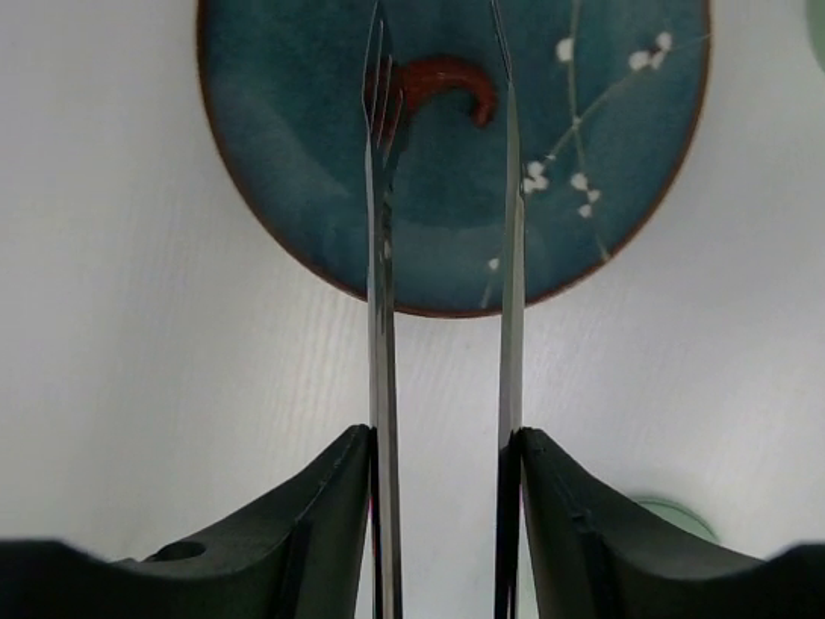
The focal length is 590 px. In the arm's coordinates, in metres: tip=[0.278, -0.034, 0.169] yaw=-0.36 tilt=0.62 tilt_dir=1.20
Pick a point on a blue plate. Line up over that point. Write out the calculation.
Blue plate: pixel (612, 71)
Spot straight below the gripper: (450, 329)
Error right in the picture ≈ 0.070 m
Error up in the picture ≈ 0.120 m
Picture right, in the arm's axes = (cos(yaw), sin(yaw)) = (cos(-0.36), sin(-0.36)) = (0.936, -0.352)
Picture up, in the arm's axes = (-sin(yaw), cos(yaw)) = (0.352, 0.936)
Move = error right × picture right + error up × picture up = 0.070 × (0.936, -0.352) + 0.120 × (0.352, 0.936) = (0.108, 0.088) m
New position = tip + move = (0.278, -0.034) + (0.108, 0.088) = (0.386, 0.054) m
Distance to move = √(0.108² + 0.088²) = 0.139 m
Lined up before the move (within 0.02 m)? 0.139 ≥ 0.02, so no
